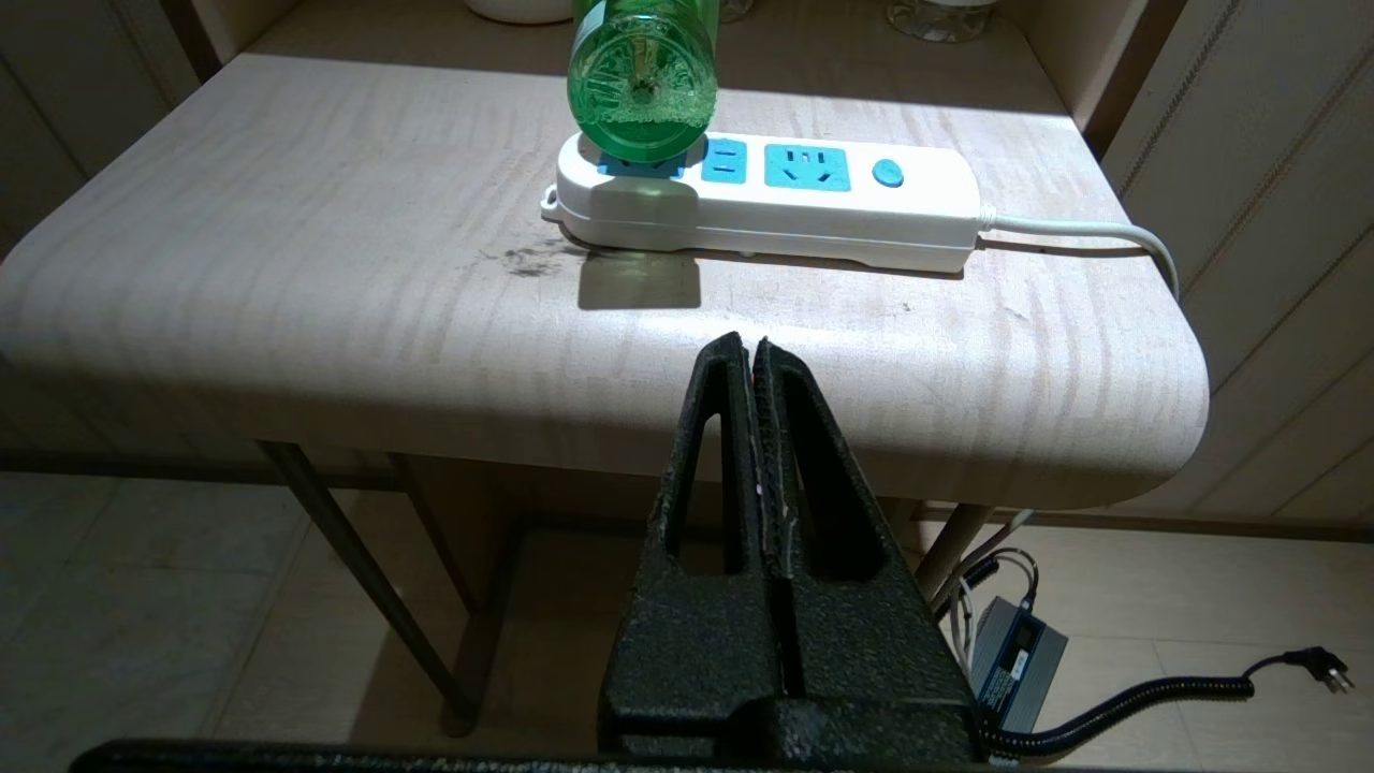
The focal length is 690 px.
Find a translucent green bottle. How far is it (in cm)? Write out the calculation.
Pixel: (642, 71)
Edges: (567, 79), (716, 82)
Apparent span = √((716 − 567)² + (82 − 79)²) = 149 px
Real span ≈ 4.3 cm
Depth = focal length × real span ÷ apparent span = 690 × 4.3 ÷ 149 = 19.9 cm
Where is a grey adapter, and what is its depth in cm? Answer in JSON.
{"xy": [1014, 648], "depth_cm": 100.3}
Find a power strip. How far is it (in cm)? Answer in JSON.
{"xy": [816, 210], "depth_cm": 27.0}
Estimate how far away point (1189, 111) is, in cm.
58.3
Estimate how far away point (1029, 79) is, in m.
0.412
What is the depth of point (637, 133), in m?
0.210
